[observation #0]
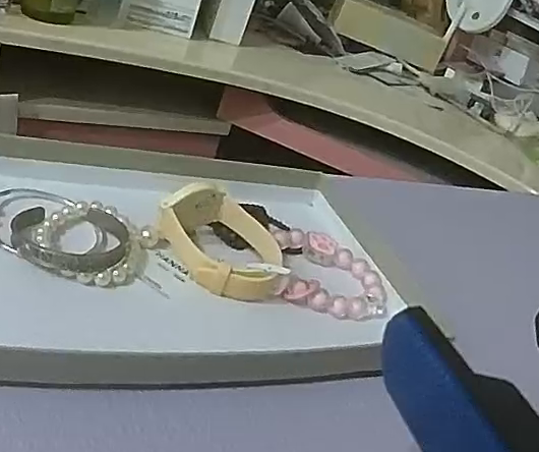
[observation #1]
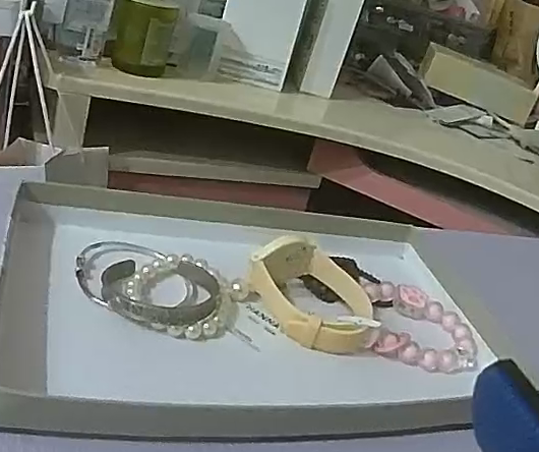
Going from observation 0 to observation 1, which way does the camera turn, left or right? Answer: left
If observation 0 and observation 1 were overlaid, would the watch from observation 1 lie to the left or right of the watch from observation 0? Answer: right
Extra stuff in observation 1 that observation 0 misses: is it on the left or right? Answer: left
